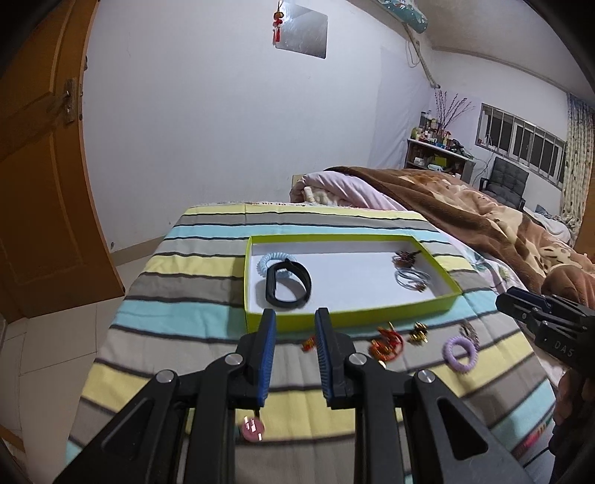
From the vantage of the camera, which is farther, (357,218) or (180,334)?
(357,218)

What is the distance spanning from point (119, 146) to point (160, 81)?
395mm

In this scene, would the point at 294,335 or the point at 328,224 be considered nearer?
the point at 294,335

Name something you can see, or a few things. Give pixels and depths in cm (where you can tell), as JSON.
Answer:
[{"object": "light blue coil tie", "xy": [274, 256]}, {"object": "brown blanket", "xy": [483, 208], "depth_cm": 82.1}, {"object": "black band", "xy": [288, 285]}, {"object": "wooden door", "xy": [41, 186]}, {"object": "lime-green box", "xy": [349, 320], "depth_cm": 22.8}]

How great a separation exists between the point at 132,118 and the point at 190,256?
1.058m

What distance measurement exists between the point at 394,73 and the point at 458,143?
0.919 metres

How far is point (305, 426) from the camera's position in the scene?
0.148 meters

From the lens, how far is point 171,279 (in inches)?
10.98

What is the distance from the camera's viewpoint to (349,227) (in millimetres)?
438

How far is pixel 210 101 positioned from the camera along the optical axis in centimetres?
96.2

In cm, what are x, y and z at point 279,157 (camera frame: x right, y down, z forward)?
(-8.7, -63.6, 137.9)

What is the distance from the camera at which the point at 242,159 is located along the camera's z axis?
4.125 ft

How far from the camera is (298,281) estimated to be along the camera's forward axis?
298 millimetres

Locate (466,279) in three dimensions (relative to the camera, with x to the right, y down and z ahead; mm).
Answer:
(301, 41, 312)

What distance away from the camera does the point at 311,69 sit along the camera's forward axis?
3.652 ft

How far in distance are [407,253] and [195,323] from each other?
31.7 cm

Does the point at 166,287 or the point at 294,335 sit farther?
the point at 166,287

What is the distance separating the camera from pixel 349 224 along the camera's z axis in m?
0.448
